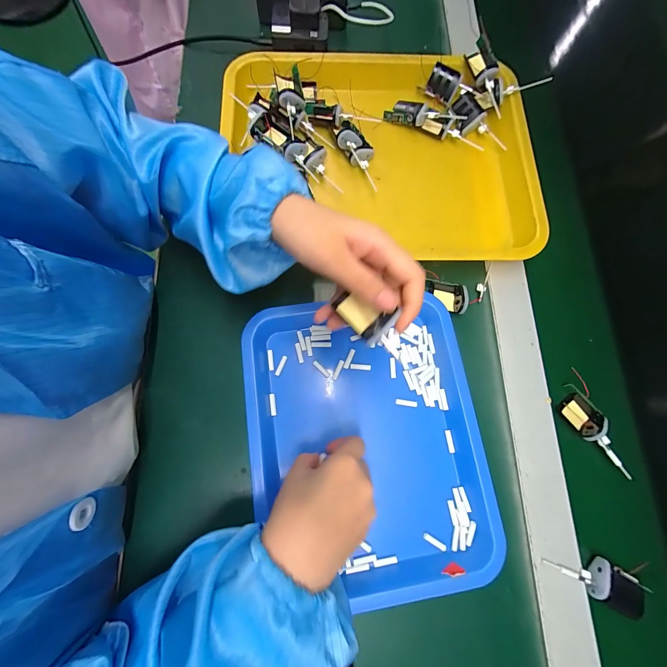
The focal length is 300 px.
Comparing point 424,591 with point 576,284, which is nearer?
point 424,591

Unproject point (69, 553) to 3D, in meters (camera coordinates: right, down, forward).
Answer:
(-0.173, 0.145, 0.197)

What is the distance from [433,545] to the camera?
294 millimetres

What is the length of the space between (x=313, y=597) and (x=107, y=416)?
0.677ft

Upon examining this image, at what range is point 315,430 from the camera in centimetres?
31.5

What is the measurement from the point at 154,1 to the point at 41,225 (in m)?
0.76

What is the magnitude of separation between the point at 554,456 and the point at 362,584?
233 mm

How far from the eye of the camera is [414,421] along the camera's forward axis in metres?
0.32

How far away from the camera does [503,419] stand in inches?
13.00

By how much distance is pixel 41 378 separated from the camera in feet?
0.59

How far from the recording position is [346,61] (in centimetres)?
40.0

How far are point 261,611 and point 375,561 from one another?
0.16 metres

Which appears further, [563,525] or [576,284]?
[576,284]

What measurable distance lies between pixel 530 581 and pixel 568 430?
0.16 metres

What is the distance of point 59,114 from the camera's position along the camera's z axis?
0.19m

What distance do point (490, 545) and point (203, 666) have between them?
0.25 metres

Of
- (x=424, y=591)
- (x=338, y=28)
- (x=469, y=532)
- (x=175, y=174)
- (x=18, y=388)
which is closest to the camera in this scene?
(x=18, y=388)

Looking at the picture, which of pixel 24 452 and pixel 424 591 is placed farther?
pixel 424 591

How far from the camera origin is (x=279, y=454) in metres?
0.30

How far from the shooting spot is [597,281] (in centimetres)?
71.4

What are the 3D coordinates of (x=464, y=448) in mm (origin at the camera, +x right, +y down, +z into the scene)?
(137, 120, 315)

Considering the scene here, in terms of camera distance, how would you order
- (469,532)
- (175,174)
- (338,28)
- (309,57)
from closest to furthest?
(175,174) → (469,532) → (309,57) → (338,28)

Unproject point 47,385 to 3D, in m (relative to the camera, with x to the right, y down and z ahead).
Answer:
(-0.175, 0.032, 0.185)
